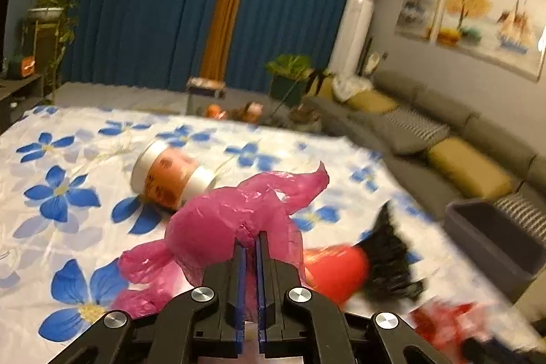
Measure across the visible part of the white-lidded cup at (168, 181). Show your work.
Actual span ≈ 6.5 cm
Edges: (153, 203), (188, 155)
Apparent span = √((188 - 153)² + (203 - 155)²) = 59 px
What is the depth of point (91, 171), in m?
0.329
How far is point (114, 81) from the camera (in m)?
2.805
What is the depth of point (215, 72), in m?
3.059
